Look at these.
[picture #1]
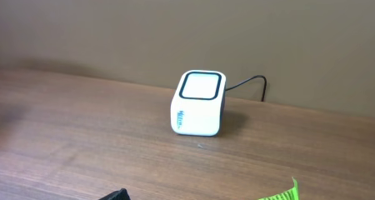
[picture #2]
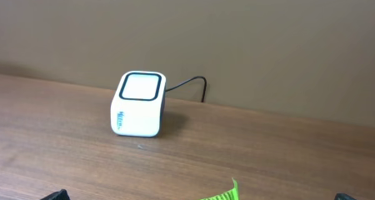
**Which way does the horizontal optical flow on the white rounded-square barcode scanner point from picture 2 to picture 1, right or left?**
Right

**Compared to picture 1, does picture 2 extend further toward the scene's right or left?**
Right

